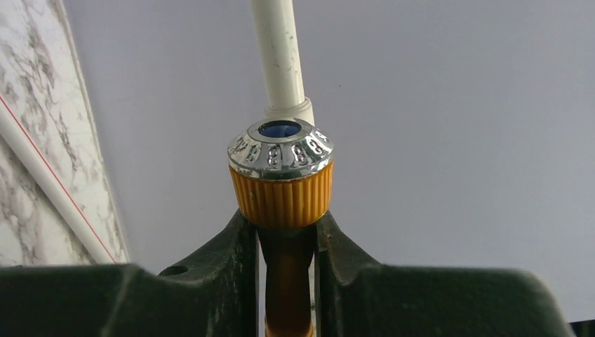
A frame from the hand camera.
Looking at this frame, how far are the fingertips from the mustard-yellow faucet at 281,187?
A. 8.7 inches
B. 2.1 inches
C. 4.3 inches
B.

